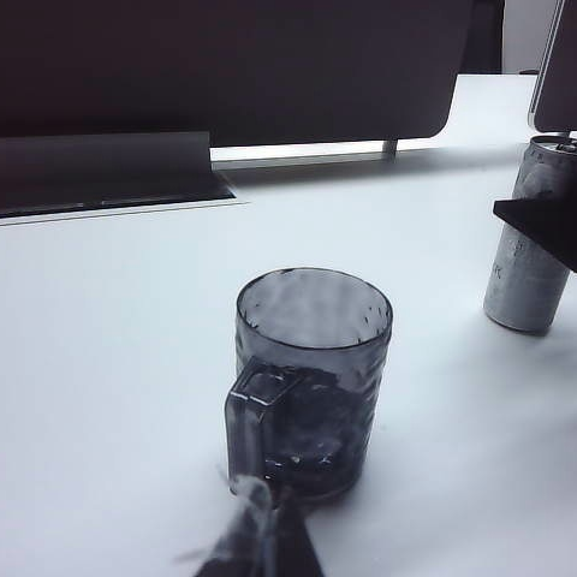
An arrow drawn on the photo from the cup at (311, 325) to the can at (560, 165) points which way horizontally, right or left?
right
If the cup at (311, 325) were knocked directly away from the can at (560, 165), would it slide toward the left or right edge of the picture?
left
